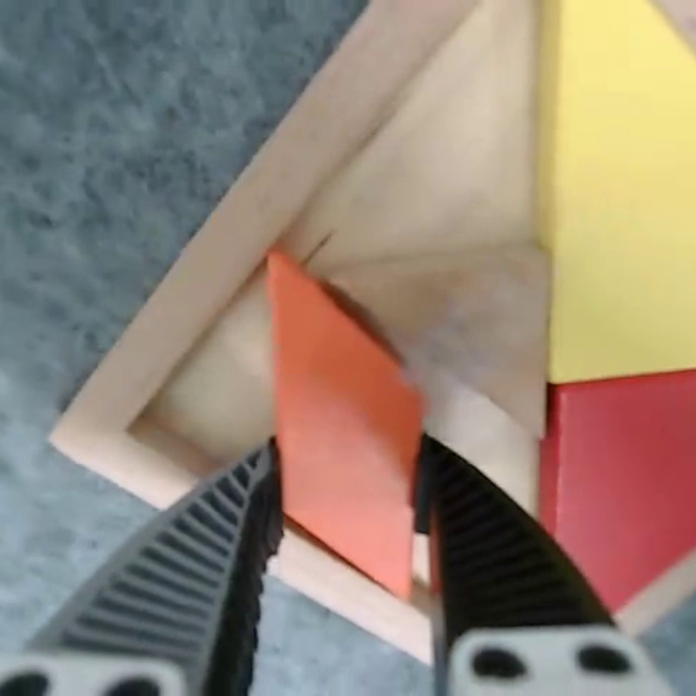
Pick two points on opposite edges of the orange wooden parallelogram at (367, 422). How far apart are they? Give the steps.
True size ≈ 2.4 cm
Opposite edges: (278, 428), (421, 419)
Size in the image = √((421 − 278)² + (428 − 419)²) = 143 px
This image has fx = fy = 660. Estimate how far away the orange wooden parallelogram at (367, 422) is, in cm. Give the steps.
Distance from the camera = focal length × true size / size in the image = 660 × 2.4 / 143 = 11.1 cm
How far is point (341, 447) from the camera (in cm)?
11.1
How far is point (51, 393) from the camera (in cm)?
10.8
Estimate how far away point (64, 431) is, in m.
0.109
